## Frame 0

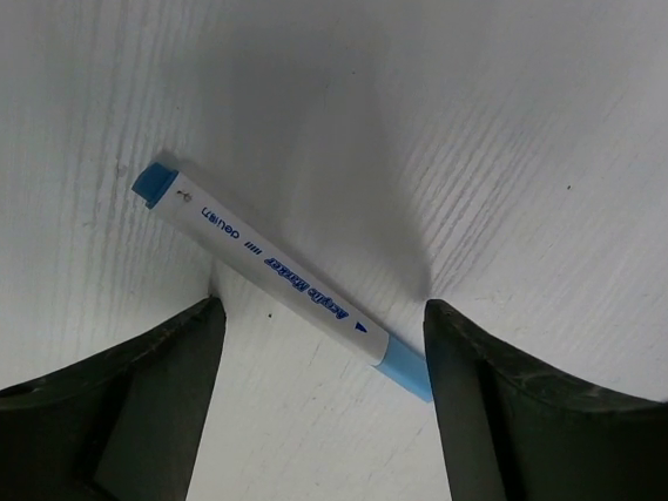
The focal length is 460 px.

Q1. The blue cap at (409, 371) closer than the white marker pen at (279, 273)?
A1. Nope

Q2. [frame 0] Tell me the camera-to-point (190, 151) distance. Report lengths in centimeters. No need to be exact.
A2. 12

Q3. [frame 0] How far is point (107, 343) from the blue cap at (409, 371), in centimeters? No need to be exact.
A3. 10

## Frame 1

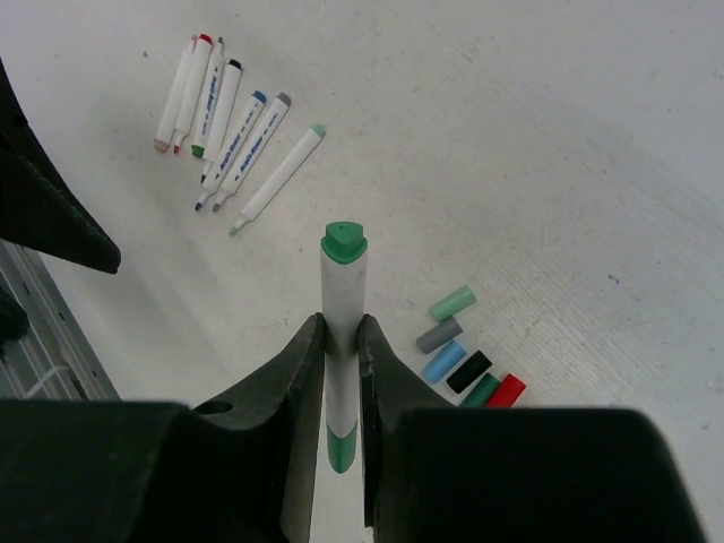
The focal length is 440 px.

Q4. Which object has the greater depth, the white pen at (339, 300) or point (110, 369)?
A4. point (110, 369)

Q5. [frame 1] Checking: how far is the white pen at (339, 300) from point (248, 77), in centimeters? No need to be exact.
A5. 32

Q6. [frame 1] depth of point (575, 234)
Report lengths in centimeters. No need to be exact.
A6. 29

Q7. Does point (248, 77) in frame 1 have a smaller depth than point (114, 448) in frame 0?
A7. Nope

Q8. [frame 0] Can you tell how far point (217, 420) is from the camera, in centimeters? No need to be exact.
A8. 18

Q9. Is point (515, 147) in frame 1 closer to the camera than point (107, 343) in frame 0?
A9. Nope

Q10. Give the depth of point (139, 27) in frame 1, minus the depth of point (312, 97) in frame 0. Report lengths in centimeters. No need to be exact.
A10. 32

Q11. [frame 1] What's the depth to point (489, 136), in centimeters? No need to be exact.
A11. 31

